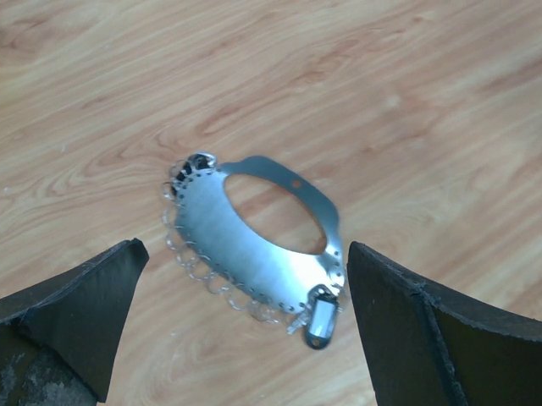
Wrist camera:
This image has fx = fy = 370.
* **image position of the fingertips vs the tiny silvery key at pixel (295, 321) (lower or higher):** Higher.
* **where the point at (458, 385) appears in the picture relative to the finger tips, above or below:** Below.
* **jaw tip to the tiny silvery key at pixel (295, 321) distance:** 0.19 metres.
